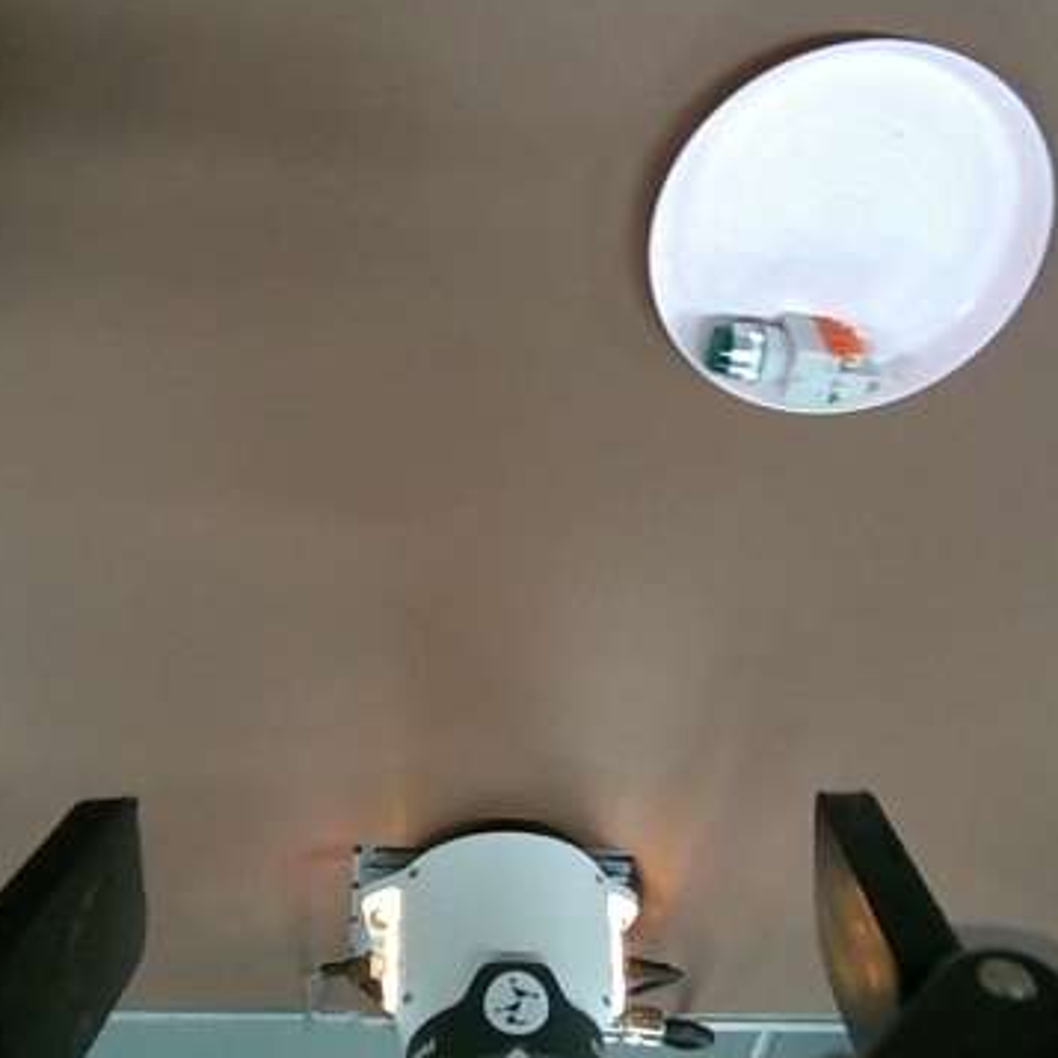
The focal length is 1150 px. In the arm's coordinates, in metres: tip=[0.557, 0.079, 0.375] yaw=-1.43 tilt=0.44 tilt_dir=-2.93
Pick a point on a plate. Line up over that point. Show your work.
Plate: pixel (866, 188)
Spot straight below the gripper: (484, 67)
Error right in the image ≈ 0.173 m
Error up in the image ≈ -0.061 m
Image right, in the arm's axes = (cos(yaw), sin(yaw)) = (cos(-1.43), sin(-1.43)) = (0.140, -0.990)
Image up, in the arm's axes = (-sin(yaw), cos(yaw)) = (0.990, 0.140)
Move = error right × image right + error up × image up = 0.173 × (0.140, -0.990) + (-0.061) × (0.990, 0.140) = (-0.036, -0.180) m
Goal = tip + move = (0.557, 0.079) + (-0.036, -0.180) = (0.521, -0.101) m
Length of the move = √((-0.036)² + (-0.180)²) = 0.184 m
Lined up to begin with (within 0.02 m)? 0.184 ≥ 0.02, so no
